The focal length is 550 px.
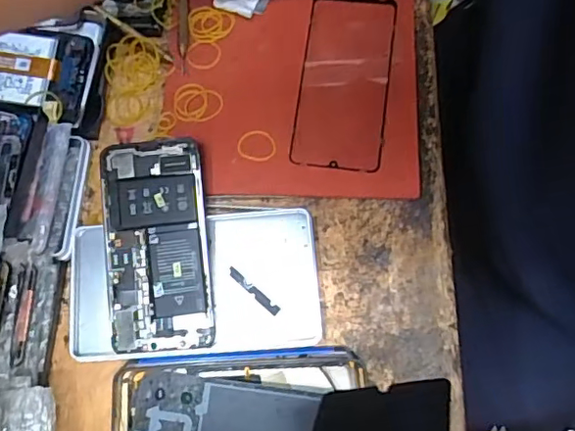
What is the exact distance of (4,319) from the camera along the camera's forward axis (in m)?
0.342

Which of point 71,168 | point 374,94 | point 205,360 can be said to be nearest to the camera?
point 205,360

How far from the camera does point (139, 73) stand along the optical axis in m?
0.454

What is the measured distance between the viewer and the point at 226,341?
1.291ft

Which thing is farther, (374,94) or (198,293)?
(374,94)

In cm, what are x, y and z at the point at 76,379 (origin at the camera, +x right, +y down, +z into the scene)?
(-15.5, 12.0, 39.6)

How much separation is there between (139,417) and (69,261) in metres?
0.131

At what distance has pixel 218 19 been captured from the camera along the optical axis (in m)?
0.459

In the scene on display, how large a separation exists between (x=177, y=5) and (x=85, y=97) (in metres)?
0.114

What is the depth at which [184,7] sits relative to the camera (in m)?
0.462

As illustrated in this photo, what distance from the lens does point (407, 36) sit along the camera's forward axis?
1.451ft

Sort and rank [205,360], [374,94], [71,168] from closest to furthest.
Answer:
1. [205,360]
2. [71,168]
3. [374,94]

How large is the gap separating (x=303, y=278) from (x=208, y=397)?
4.23 inches

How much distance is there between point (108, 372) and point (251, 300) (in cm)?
11.7

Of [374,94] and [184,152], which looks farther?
[374,94]

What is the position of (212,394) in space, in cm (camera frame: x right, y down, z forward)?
(-5.2, 12.2, 37.4)

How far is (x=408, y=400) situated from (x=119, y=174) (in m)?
0.262

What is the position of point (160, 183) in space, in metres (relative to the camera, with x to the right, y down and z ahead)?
(-0.095, -0.024, 0.407)

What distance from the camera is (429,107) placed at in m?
0.439

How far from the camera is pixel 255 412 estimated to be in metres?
0.368

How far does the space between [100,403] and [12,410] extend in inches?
2.84

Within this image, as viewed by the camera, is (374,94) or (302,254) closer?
(302,254)

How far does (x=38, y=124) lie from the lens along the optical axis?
406 mm
